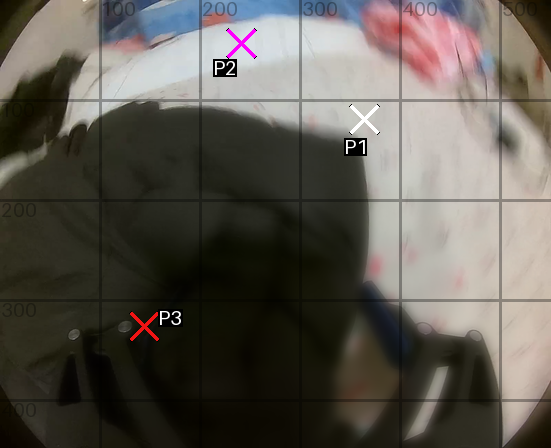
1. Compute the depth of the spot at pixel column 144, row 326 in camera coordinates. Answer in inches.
From the lens, the spot at pixel column 144, row 326 is about 2.5 inches away.
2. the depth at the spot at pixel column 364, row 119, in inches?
From the lens, the spot at pixel column 364, row 119 is about 6.0 inches away.
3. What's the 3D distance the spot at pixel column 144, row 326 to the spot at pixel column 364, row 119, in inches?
The spot at pixel column 364, row 119 lies at a distance from the spot at pixel column 144, row 326 of about 7.9 inches.
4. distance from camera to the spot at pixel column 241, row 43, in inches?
In this image, the depth of the spot at pixel column 241, row 43 is roughly 11.9 inches.
